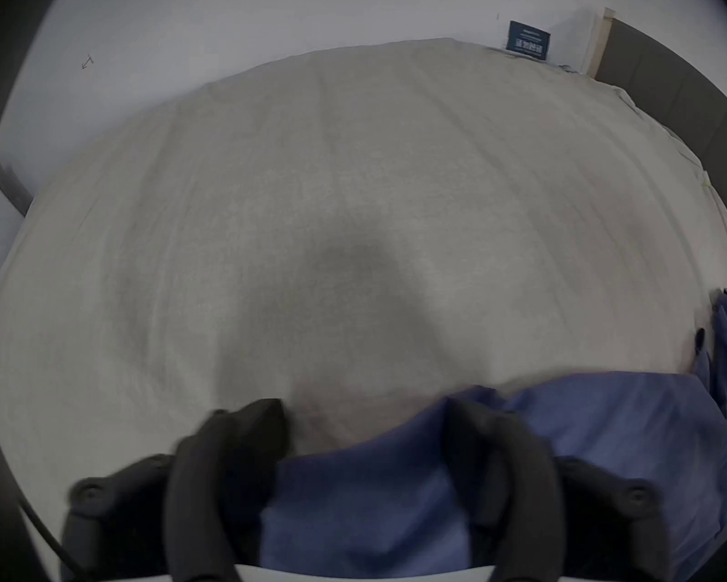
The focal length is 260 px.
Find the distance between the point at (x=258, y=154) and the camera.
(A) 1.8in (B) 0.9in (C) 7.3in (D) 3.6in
(C)
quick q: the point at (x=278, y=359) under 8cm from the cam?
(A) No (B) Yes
(A)
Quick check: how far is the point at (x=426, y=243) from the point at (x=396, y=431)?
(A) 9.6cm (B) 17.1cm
(A)
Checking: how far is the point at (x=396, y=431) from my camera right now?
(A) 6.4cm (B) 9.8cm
(B)
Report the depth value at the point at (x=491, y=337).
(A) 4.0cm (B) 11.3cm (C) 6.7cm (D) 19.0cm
(B)
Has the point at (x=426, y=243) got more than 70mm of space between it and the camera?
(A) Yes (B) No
(A)
